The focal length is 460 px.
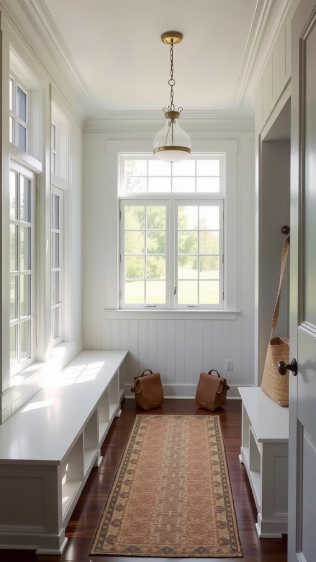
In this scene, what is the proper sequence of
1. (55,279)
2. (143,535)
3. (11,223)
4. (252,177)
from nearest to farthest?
(143,535)
(11,223)
(55,279)
(252,177)

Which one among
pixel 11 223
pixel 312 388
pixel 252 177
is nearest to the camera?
pixel 312 388

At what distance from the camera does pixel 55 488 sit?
85.0 inches

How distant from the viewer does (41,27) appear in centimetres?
290

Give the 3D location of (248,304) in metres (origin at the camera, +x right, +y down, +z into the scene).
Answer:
(0.94, 0.24, 4.74)

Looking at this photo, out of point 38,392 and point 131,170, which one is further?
point 131,170

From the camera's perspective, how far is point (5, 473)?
2174 millimetres

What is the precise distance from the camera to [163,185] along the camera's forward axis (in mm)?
4852

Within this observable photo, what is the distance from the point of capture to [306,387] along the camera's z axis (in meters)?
1.46

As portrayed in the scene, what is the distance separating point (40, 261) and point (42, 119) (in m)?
1.00

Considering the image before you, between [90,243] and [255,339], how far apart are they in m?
2.06

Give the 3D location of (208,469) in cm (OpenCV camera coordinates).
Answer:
(34, 128, 312)

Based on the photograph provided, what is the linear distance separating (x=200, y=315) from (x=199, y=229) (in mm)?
897

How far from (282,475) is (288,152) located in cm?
225

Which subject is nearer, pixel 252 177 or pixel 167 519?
pixel 167 519

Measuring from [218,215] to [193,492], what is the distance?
9.40 ft

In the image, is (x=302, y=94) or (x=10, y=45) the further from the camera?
(x=10, y=45)

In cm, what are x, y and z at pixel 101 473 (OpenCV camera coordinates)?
(-38, 129, 307)

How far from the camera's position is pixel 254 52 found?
10.8 feet

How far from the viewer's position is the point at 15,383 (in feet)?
9.15

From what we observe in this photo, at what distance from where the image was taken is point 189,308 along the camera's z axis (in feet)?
15.9

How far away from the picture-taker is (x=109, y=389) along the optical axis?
3906mm

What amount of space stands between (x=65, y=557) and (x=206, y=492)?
0.96 meters
